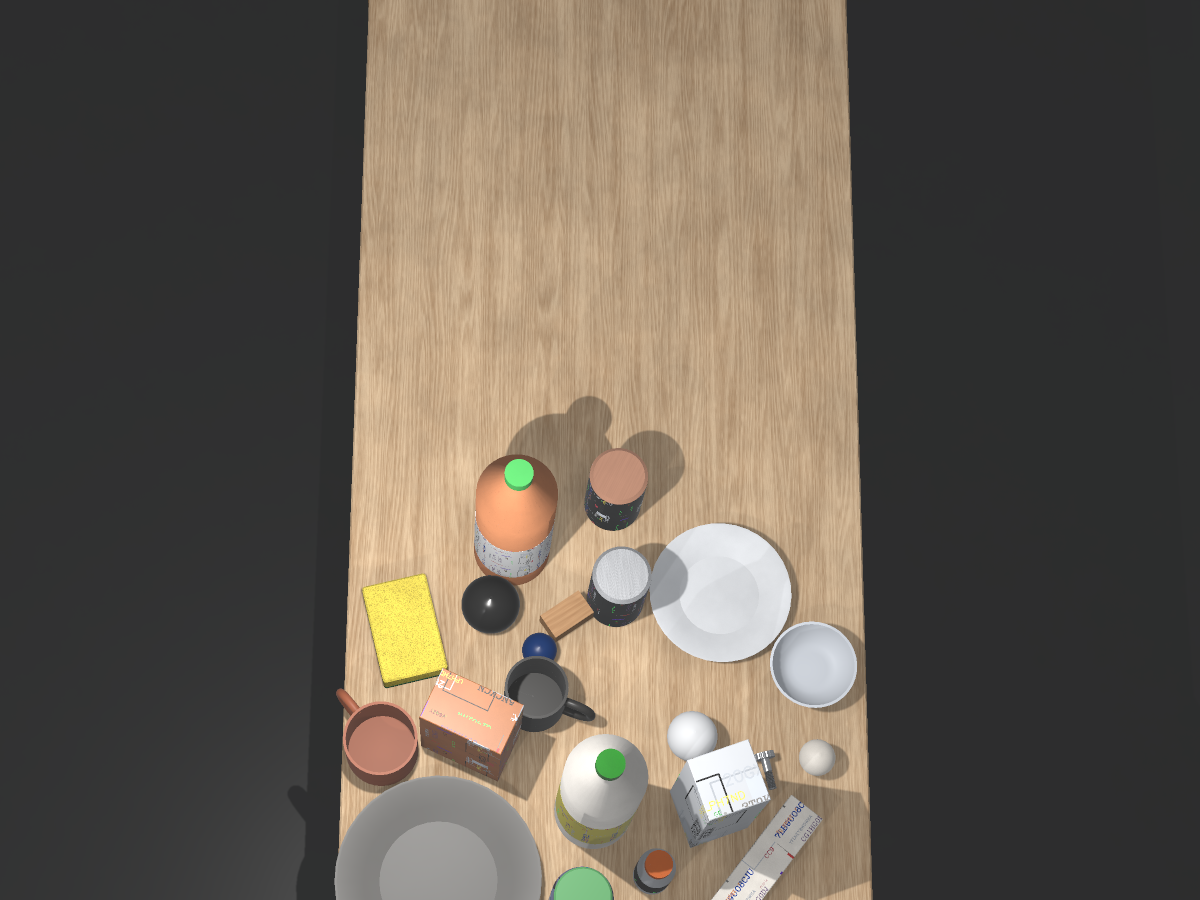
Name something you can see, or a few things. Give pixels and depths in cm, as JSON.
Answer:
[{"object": "ball", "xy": [817, 757], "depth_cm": 268.7}, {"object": "bolt", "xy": [767, 767], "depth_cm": 270.4}]

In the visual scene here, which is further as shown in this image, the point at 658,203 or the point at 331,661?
the point at 331,661

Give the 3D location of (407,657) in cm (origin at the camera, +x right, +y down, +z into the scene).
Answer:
(-21.7, 23.4, 269.8)

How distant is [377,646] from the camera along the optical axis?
2700 millimetres

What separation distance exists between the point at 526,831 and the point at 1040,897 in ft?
4.013

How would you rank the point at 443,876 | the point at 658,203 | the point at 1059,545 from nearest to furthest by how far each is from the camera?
1. the point at 443,876
2. the point at 658,203
3. the point at 1059,545

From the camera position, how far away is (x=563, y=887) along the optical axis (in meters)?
2.527

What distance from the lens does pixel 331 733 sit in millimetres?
3610

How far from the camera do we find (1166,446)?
3.824 m

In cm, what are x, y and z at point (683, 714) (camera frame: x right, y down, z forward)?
(9.4, 29.7, 269.1)

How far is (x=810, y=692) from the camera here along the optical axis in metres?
2.745

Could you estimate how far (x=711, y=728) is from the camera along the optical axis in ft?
8.800

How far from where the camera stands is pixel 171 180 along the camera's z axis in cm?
385.6

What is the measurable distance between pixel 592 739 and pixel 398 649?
1.059 ft

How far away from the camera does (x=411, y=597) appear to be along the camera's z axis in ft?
8.920

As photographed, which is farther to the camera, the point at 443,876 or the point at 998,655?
the point at 998,655

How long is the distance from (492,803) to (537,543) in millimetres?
303

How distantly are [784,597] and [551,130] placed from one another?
0.648 meters
